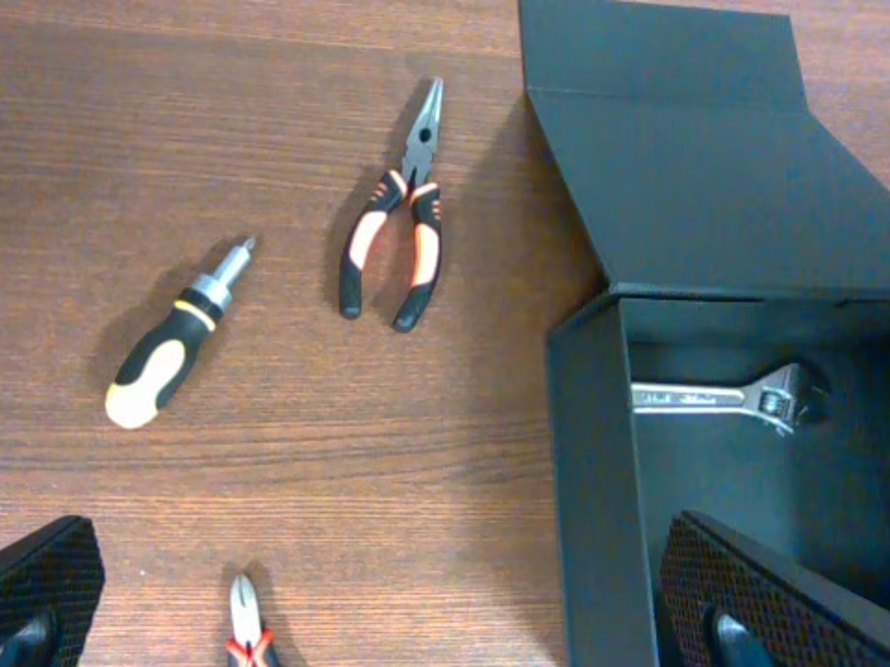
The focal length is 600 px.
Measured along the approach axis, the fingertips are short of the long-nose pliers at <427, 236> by 256mm.
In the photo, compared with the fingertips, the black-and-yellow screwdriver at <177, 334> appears higher.
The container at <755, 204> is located 329mm from the end effector's fingertips.
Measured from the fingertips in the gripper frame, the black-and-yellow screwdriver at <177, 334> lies 102mm left, 59mm down and 197mm forward.
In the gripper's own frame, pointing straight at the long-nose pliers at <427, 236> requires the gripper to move down.
